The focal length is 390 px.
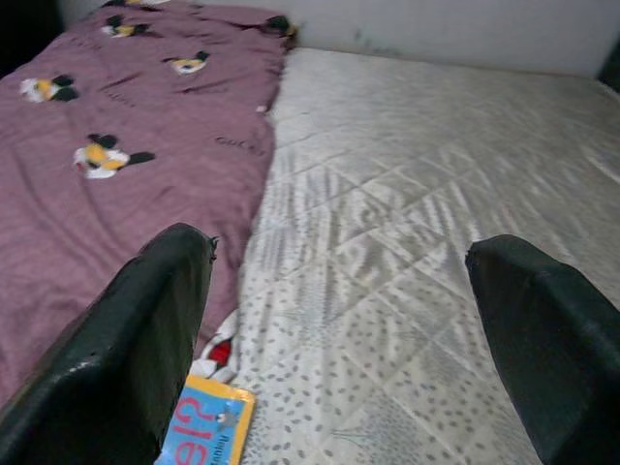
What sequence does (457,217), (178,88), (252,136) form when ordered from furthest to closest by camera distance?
(178,88) → (252,136) → (457,217)

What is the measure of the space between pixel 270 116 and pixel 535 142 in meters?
0.65

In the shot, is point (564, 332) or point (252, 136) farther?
point (252, 136)

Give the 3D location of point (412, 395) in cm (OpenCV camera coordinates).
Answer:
(11.4, 18.8, 44.2)

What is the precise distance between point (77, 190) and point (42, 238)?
0.359 ft

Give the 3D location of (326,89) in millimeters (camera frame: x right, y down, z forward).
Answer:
(42, -378, 1063)

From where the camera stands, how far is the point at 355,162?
804mm

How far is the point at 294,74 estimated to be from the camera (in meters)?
1.12

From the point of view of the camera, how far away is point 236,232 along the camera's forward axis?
22.53 inches

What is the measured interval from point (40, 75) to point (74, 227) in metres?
0.57

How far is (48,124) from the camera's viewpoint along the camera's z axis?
2.468ft

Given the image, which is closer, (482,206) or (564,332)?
(564,332)

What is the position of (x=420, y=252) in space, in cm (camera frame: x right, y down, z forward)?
(17.4, 3.7, 62.4)

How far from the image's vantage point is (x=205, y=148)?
29.14 inches

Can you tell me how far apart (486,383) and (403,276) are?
17.7cm

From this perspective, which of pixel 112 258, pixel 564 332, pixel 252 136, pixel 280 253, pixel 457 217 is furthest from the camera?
pixel 252 136

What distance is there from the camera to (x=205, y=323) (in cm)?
45.6

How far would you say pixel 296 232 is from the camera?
0.63 meters

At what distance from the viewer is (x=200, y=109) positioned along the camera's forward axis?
33.44 inches

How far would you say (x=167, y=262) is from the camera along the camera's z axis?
7.4cm

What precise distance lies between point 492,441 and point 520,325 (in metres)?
0.42

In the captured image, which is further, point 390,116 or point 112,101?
point 390,116

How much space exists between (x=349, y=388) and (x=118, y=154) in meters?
0.56
